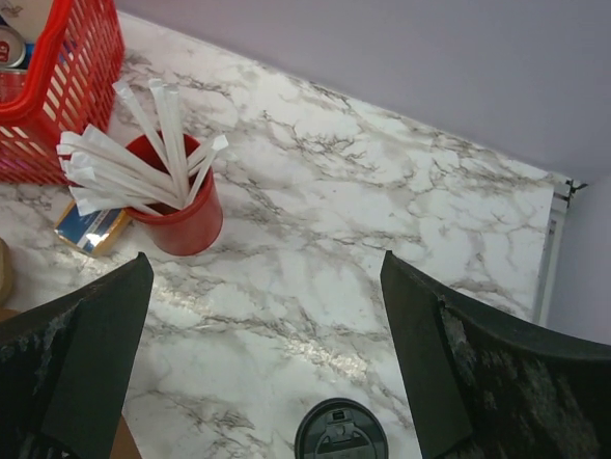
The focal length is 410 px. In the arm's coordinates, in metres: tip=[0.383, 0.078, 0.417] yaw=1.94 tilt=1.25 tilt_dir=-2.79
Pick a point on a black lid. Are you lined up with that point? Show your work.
Black lid: pixel (339, 427)
Where the gripper would land if lowered vertically: (261, 344)
Gap right in the image: about 0.075 m
Gap up in the image: about -0.086 m
Image right, in the arm's axes = (cos(yaw), sin(yaw)) = (cos(1.94), sin(1.94)) = (-0.361, 0.933)
Image up, in the arm's axes = (-sin(yaw), cos(yaw)) = (-0.933, -0.361)
Move = gap right * image right + gap up * image up = 0.075 * (-0.361, 0.933) + (-0.086) * (-0.933, -0.361) = (0.053, 0.101) m
Goal = tip + move = (0.383, 0.078) + (0.053, 0.101) = (0.436, 0.179) m
Length of the move = sqrt(0.053^2 + 0.101^2) = 0.114 m
Lined up (within 0.02 m)? 0.114 >= 0.02, so no
